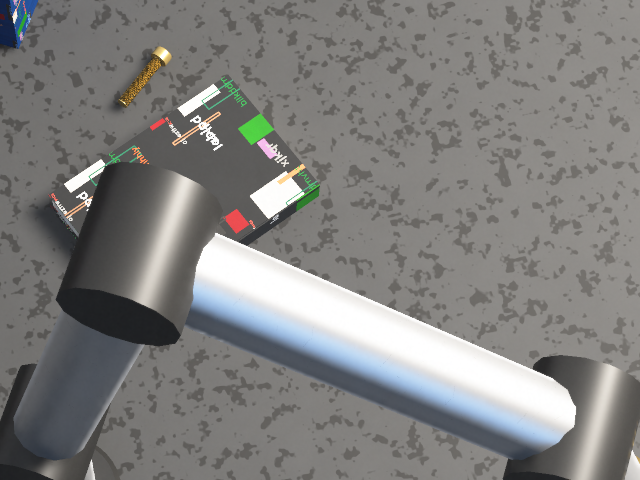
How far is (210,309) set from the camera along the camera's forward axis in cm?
121.9

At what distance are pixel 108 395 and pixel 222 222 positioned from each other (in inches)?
17.10

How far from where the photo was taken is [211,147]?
1851 mm

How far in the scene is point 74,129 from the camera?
1.88 m

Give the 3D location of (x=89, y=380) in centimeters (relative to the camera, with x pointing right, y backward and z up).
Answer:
(-13.8, -136.2, -8.4)

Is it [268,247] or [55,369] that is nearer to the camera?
[55,369]

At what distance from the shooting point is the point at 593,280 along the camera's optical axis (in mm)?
1846

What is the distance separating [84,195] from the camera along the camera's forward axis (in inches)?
72.06

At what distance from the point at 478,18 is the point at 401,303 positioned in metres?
0.27

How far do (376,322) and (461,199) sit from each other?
2.008ft

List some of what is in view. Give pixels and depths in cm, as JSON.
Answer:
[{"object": "bolt", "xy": [145, 75], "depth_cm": 188.6}]

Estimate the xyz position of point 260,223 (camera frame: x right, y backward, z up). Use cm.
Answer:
(-4.8, -182.7, 1.3)

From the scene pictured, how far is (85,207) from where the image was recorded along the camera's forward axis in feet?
5.99

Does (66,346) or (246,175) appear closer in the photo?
(66,346)

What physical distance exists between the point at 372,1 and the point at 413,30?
44 millimetres

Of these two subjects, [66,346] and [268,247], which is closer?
[66,346]

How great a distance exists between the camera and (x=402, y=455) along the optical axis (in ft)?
5.85

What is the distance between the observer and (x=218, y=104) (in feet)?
6.12
